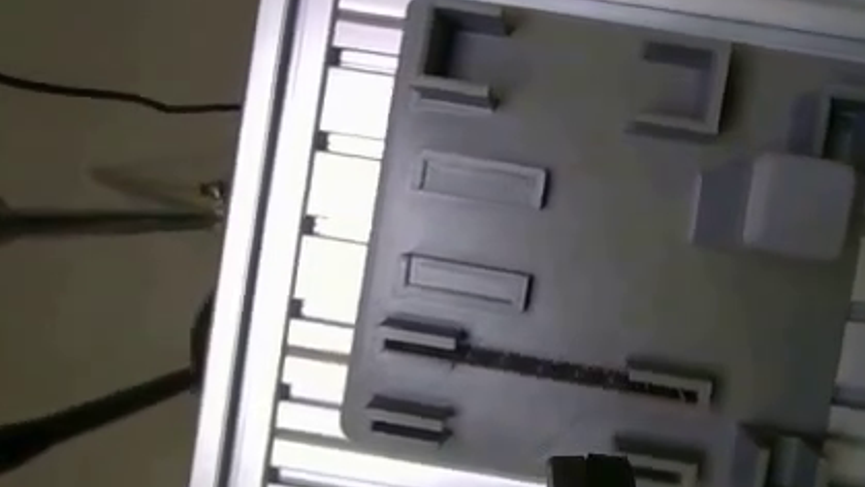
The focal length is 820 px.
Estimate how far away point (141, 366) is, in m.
1.18
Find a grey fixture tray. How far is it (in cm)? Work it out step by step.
Pixel: (614, 244)
Endpoints: (375, 218), (850, 295)
Apparent size = √((850 − 375)² + (295 − 218)²) = 481 px
Physical size ≈ 21.6 cm
Depth = focal length × physical size ÷ apparent size = 820 × 21.6 ÷ 481 = 36.8 cm
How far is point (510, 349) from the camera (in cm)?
36.8
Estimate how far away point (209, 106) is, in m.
1.18
